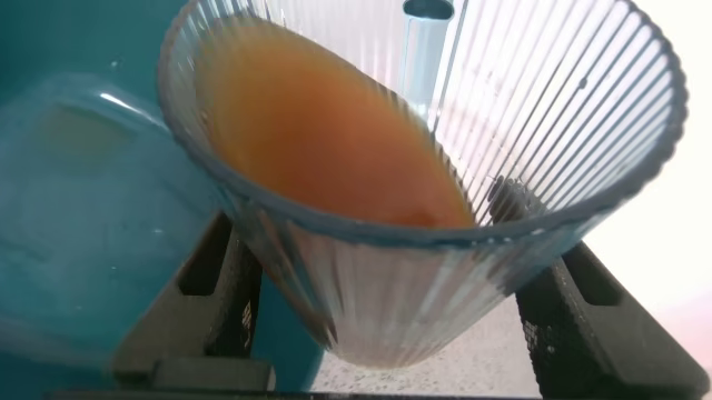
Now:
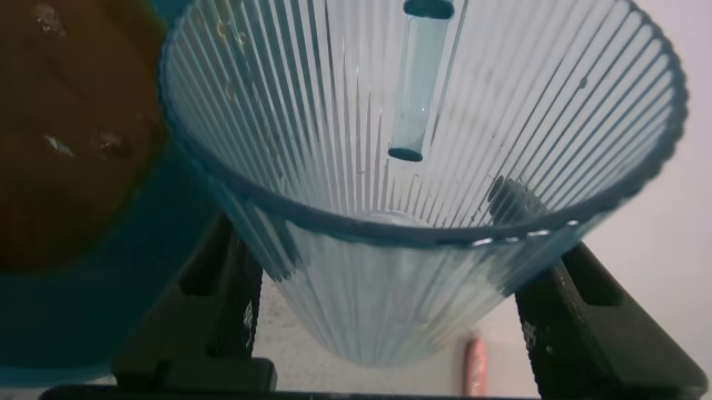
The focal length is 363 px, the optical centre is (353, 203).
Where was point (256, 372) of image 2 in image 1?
on the gripper
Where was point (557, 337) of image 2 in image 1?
on the gripper
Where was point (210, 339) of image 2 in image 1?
on the gripper
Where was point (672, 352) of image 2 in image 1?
on the gripper
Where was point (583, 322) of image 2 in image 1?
on the gripper
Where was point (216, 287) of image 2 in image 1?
on the gripper
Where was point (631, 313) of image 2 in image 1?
on the gripper
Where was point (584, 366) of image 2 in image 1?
on the gripper
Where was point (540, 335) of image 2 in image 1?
on the gripper
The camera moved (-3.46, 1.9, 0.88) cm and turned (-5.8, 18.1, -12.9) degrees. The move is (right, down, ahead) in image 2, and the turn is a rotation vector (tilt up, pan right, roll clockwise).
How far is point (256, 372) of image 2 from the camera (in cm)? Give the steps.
In image 1: it moves with the camera, so can't triangulate
Depth ≈ 6.2 cm
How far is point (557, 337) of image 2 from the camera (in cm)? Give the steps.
In image 1: it moves with the camera, so can't triangulate
Depth ≈ 8.2 cm
